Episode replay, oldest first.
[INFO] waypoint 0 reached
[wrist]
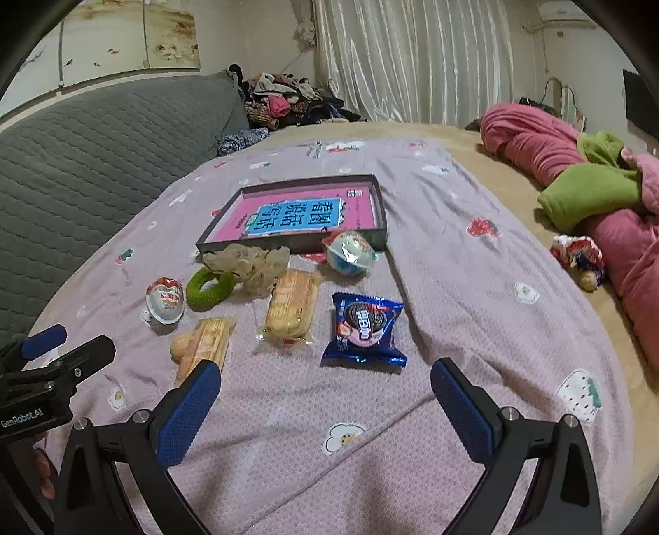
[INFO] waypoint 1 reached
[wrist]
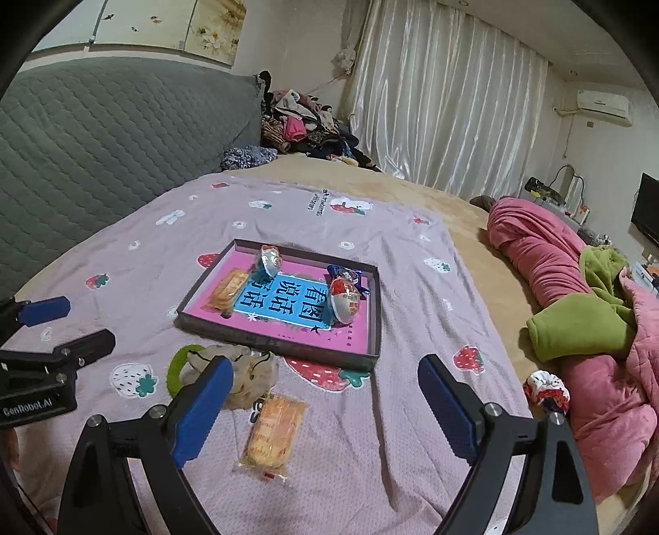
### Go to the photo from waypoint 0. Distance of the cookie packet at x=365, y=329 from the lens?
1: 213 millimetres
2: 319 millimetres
1

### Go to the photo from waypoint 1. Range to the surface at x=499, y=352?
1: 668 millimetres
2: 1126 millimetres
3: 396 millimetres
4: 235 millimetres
3

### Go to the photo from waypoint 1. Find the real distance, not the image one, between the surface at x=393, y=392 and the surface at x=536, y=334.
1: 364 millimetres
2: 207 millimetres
1

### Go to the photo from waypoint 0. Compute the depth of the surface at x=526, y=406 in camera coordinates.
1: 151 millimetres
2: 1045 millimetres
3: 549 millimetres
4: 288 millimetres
1

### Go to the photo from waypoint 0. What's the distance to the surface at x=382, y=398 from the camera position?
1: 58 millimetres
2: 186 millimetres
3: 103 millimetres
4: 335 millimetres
2

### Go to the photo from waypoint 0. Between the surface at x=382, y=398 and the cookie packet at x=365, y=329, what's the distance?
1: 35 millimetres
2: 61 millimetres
2

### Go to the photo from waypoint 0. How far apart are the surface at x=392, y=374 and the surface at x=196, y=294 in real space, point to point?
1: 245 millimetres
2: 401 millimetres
1

